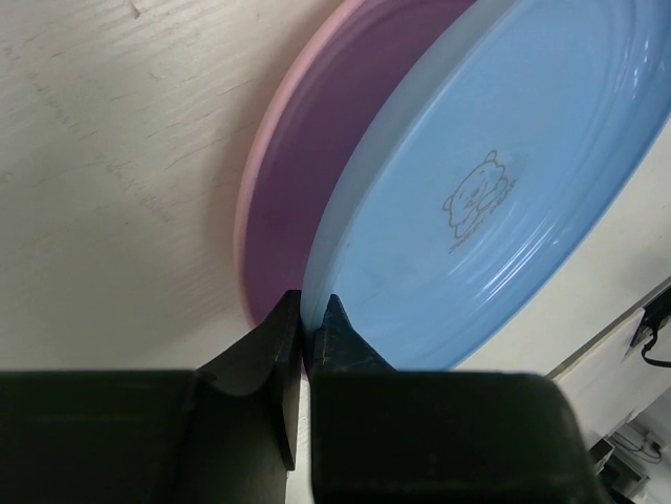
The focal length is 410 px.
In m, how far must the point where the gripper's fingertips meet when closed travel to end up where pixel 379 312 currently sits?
0.04

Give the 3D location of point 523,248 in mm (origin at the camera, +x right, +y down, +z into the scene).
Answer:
(105, -4, 220)

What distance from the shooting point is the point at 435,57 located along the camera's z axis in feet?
0.29

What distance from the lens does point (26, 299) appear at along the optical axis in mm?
132

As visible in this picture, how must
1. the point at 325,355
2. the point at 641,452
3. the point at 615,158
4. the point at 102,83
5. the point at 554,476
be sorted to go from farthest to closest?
the point at 641,452, the point at 615,158, the point at 102,83, the point at 325,355, the point at 554,476

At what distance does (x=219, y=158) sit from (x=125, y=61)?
0.04 m

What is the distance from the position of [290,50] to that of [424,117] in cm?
7.0

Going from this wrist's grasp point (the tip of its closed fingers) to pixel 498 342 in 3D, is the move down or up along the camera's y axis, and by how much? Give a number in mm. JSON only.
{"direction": "down", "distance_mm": 55}

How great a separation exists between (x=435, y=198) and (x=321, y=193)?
0.04 m

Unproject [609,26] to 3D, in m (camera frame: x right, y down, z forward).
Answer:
(0.103, -0.083, 0.148)

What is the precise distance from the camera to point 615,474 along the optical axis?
225.9cm

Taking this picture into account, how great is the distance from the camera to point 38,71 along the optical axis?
0.343 ft

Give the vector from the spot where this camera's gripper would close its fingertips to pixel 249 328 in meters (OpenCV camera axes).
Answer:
(-0.031, 0.016, 0.039)

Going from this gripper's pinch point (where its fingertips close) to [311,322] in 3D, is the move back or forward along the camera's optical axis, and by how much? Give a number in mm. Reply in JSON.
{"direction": "back", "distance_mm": 37}

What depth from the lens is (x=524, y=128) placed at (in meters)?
0.16

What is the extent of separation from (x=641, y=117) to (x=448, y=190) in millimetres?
106

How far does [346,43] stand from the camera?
13.5 centimetres

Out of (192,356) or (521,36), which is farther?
(192,356)

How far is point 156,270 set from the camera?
150 mm

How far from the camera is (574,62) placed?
0.15 metres

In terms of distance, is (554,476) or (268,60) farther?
(268,60)

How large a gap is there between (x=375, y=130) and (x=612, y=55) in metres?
0.13

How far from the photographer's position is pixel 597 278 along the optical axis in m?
0.38

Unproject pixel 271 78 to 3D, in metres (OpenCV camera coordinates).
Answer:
(-0.019, -0.059, 0.136)

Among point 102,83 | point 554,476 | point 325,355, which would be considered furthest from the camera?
point 102,83

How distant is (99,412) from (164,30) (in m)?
0.11

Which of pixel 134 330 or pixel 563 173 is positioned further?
pixel 563 173
